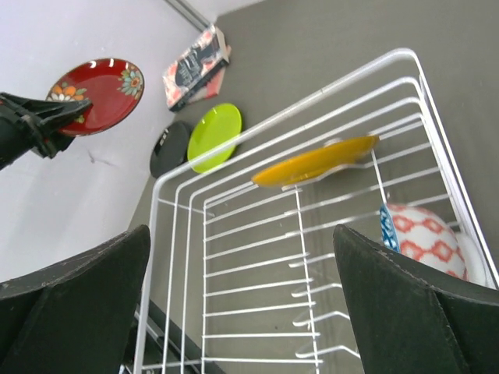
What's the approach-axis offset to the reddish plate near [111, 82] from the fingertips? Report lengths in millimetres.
367
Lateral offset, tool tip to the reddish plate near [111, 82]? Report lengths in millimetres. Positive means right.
-217
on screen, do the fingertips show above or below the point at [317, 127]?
below
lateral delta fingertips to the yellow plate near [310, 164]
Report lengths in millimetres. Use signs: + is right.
+65
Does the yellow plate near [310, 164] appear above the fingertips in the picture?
yes
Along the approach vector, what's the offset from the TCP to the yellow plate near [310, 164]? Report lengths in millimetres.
133
